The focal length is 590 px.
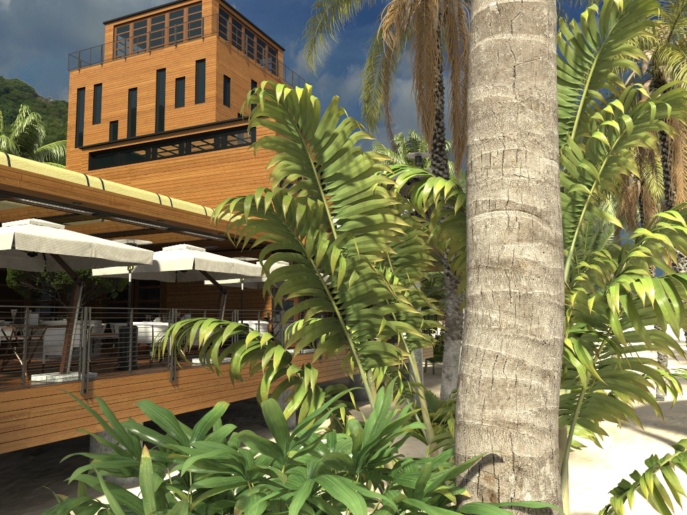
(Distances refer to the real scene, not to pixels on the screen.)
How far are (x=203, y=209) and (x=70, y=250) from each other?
26.1ft

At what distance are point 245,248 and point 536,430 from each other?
16.2m

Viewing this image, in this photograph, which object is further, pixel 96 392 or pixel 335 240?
pixel 96 392

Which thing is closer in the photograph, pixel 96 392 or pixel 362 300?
pixel 362 300

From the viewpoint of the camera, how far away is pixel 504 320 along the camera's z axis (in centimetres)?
232

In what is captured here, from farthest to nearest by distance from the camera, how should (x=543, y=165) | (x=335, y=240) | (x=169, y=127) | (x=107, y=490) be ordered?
(x=169, y=127), (x=335, y=240), (x=543, y=165), (x=107, y=490)

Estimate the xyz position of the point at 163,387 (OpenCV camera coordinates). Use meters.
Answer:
(-2.83, 2.23, 9.36)

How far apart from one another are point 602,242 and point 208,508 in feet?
65.9

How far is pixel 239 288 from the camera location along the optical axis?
59.3 ft

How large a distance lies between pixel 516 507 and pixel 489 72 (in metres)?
1.73

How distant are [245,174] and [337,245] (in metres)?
15.3

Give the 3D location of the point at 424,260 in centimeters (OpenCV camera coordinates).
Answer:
(85, 15, 625)

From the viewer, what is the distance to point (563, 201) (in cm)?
424

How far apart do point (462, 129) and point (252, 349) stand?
9518mm

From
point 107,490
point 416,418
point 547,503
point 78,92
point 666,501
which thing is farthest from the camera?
point 78,92

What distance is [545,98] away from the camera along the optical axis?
2.46 m

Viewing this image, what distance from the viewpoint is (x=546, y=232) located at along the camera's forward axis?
2366 millimetres

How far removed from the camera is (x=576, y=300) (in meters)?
5.26

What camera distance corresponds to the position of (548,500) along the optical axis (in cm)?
222

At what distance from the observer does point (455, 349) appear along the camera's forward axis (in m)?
12.1

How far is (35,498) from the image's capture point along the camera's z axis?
8.72m

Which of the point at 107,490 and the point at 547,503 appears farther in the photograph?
the point at 547,503

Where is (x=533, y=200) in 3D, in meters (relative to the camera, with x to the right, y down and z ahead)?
(0.76, -0.18, 2.38)
